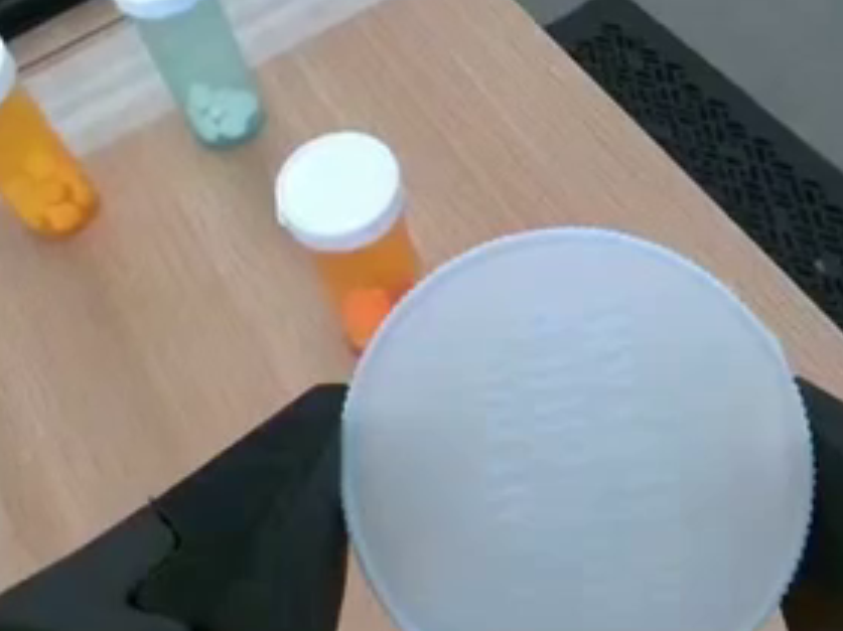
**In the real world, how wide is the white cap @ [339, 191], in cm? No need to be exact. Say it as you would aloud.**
Three centimetres.

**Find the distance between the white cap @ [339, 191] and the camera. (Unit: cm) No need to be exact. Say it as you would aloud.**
Twenty centimetres.

